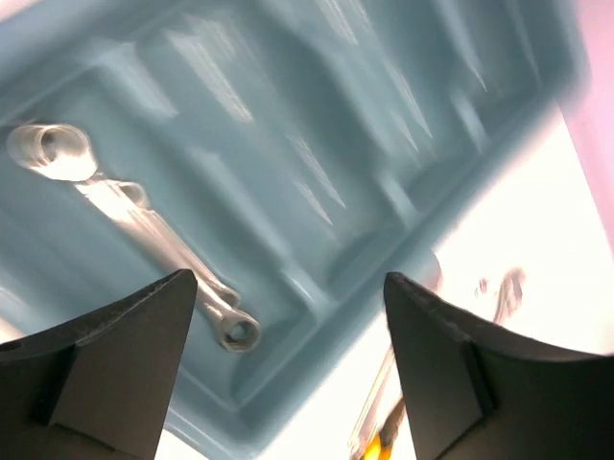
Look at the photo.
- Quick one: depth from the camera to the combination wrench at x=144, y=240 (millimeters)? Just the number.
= 293
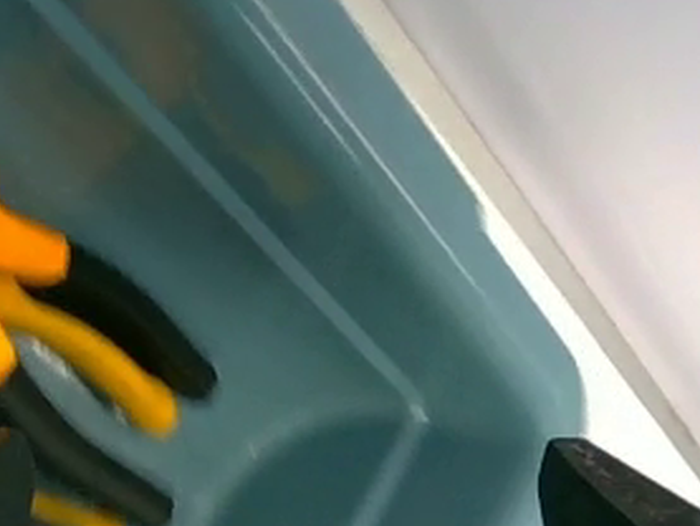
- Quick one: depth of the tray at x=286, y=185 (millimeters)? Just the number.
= 216
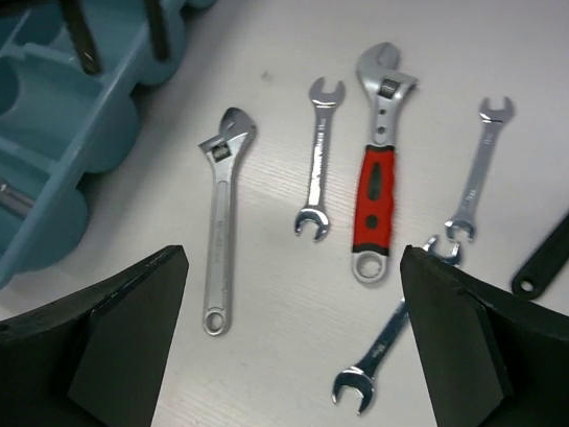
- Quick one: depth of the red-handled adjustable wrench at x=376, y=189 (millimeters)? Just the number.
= 379
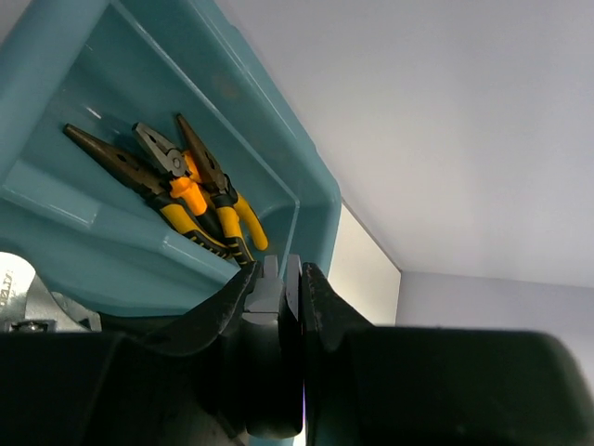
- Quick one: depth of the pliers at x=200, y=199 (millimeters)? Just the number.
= 279
